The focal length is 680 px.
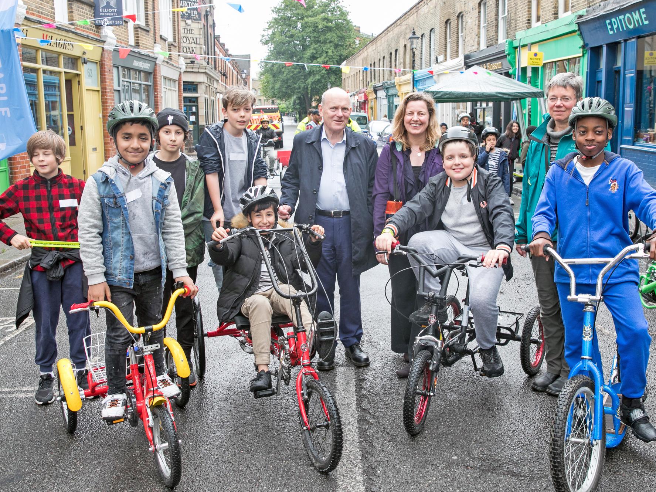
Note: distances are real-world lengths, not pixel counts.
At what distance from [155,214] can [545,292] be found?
2.57 meters

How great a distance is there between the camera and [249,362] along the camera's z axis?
216 inches

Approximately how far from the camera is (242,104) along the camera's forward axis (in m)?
5.17

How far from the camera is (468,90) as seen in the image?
47.8 ft

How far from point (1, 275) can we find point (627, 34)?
47.3 ft

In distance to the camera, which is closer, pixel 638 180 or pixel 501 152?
pixel 638 180

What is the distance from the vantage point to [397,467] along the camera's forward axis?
366 centimetres

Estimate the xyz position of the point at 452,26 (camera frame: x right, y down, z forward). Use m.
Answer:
(5.80, -10.21, 31.24)

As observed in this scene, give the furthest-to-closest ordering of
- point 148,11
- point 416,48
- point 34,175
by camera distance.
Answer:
point 416,48 > point 148,11 > point 34,175

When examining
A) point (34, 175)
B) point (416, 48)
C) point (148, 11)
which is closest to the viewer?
point (34, 175)

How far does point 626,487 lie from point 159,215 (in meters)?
2.90

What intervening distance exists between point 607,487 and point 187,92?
42053mm

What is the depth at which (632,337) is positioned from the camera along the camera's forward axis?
11.6 feet

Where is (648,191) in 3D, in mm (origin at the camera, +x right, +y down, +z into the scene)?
(1729, -293, 3604)

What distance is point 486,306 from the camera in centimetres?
425

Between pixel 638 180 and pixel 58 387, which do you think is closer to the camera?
pixel 638 180

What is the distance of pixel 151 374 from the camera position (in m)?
3.59

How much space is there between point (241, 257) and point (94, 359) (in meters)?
1.35

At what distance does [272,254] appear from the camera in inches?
180

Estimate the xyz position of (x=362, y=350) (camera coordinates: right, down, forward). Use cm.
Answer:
(27, 81, 533)

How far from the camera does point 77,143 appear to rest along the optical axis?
17802 millimetres

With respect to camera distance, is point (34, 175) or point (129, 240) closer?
point (129, 240)

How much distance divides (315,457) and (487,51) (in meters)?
25.0
